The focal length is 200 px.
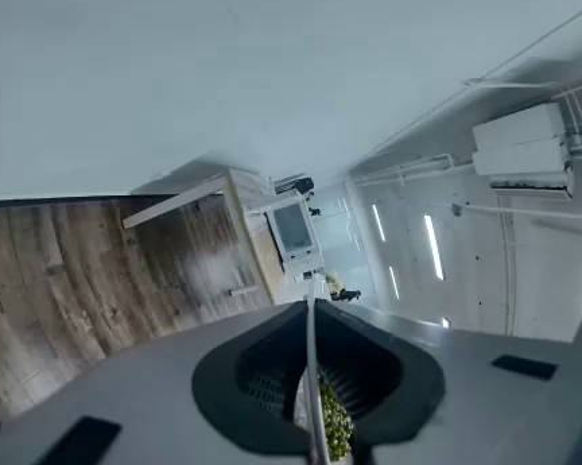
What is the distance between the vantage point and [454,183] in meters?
2.74

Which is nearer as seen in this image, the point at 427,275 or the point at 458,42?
the point at 458,42

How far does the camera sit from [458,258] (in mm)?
3221

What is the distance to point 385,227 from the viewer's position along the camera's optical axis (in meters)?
5.45

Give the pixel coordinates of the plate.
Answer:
(310,382)

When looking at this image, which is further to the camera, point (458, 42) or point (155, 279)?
point (155, 279)

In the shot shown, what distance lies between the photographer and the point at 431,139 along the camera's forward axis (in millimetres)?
2633

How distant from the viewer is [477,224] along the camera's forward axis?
8.195ft

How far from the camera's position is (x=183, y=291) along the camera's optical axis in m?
1.35

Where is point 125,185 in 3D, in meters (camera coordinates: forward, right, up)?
(0.825, -0.801, 0.203)

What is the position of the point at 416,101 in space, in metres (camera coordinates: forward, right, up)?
(0.869, 0.703, 0.719)

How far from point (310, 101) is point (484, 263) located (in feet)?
12.54

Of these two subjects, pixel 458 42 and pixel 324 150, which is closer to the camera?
pixel 458 42

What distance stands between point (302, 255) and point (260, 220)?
330 millimetres

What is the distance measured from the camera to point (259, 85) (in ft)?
1.45

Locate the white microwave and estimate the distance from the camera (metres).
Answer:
(290, 225), 1.219 metres

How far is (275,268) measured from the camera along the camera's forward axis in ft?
3.56

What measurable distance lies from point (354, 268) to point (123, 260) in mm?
6249

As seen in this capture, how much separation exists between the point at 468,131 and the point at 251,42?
9.814ft
